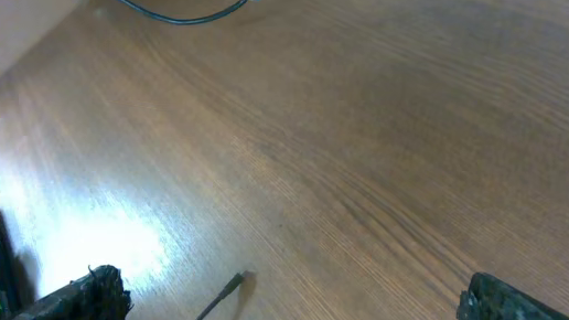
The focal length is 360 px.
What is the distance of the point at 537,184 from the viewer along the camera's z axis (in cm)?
27.0

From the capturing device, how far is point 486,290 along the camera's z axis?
8.4 cm

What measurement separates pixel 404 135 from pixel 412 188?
5.5 cm

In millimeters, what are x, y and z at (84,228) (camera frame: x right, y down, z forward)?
(-242, 84, 442)

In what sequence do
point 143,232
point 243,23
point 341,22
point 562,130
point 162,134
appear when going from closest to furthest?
1. point 562,130
2. point 143,232
3. point 341,22
4. point 162,134
5. point 243,23

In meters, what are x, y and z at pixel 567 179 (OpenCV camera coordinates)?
(0.217, 0.015, 0.264)

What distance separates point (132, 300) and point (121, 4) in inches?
22.66

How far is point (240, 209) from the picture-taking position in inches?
14.47

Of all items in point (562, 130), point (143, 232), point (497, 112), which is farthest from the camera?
point (143, 232)

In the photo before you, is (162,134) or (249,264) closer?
(249,264)

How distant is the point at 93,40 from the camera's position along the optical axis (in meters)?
0.67

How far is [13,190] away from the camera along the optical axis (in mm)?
539

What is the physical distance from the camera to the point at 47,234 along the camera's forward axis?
0.46 meters

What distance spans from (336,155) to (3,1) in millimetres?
725

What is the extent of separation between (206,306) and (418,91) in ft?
0.95

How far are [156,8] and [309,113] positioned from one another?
0.42 meters

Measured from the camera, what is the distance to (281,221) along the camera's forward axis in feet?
1.12

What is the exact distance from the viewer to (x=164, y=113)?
488mm

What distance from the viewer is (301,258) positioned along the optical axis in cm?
31.8

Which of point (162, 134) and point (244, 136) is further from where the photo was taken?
point (162, 134)

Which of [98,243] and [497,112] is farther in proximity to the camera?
[98,243]

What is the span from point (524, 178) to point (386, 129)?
0.403 ft

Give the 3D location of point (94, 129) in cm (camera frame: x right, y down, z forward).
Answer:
(-27.8, -4.5, 53.3)
